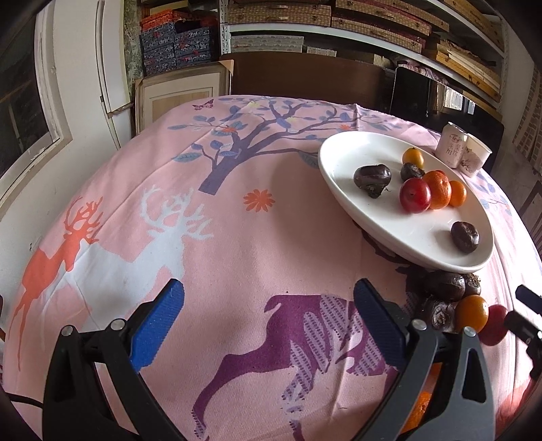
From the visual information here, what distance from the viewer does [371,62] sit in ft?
2.56

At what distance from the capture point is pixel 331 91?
909mm

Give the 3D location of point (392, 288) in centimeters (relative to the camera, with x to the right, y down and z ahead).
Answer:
(10.4, 5.5, 14.6)

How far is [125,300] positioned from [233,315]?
9.3 centimetres

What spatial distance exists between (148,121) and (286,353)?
139.3 centimetres

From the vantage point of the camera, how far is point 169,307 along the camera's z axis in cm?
9.1

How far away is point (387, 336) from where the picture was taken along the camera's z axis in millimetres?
67

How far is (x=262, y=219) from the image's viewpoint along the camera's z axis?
196 millimetres

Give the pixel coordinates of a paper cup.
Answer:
(474, 158)

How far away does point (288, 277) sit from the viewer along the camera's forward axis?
0.16 metres

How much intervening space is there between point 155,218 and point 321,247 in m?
0.16

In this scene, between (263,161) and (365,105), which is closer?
(263,161)

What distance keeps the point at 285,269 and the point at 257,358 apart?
0.07 meters

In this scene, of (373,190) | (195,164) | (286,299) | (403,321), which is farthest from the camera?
(195,164)

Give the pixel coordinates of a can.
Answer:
[452,144]

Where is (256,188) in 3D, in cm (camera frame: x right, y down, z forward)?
(-1.3, -3.9, 22.8)

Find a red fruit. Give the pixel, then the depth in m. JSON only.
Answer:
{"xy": [415, 195], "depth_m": 0.176}

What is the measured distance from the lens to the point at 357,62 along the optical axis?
2.517ft

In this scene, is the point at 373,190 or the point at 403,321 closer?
the point at 403,321

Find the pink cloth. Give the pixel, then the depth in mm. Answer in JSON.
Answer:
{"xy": [236, 237], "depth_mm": 182}

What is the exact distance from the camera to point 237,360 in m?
0.11

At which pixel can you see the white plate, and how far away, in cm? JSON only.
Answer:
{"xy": [341, 159], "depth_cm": 25.2}
